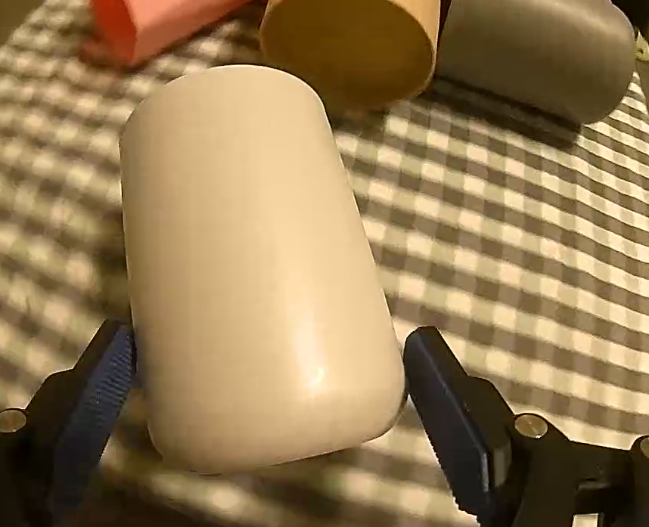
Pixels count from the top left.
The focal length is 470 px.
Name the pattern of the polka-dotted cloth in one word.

Checked

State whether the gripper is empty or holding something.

Holding something

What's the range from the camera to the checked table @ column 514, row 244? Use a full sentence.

Looking through the camera, the checked table @ column 514, row 244 is about 18.8 cm away.

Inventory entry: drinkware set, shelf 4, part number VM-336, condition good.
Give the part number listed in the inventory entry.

The part number listed is VM-336.

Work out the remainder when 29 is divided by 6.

The remainder when 29 is divided by 6 is 5.

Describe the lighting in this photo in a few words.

Dim, warm and yellowish

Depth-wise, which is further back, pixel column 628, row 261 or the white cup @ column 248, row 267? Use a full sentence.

Of pixel column 628, row 261 and the white cup @ column 248, row 267, the more remote from the camera is pixel column 628, row 261.

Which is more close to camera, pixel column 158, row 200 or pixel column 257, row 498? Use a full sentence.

Weighing pixel column 158, row 200 against pixel column 257, row 498 for camera distance, the nearer is pixel column 158, row 200.

